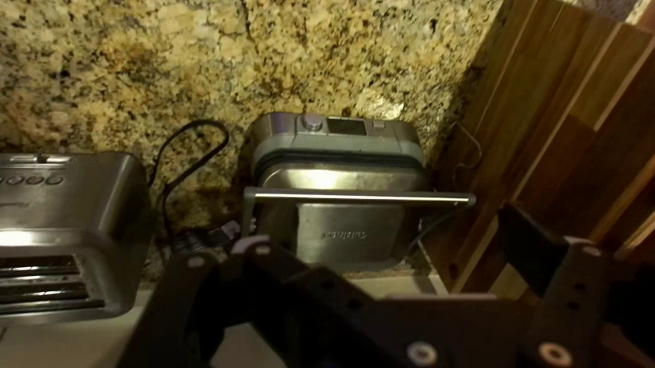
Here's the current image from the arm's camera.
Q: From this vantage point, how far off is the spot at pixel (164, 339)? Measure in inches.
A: 3
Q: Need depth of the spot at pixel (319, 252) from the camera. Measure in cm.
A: 64
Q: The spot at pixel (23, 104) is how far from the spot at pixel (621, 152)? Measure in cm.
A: 77
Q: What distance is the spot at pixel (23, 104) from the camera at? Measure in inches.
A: 21
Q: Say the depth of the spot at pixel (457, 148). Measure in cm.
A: 70
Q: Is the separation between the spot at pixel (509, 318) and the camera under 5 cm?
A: No
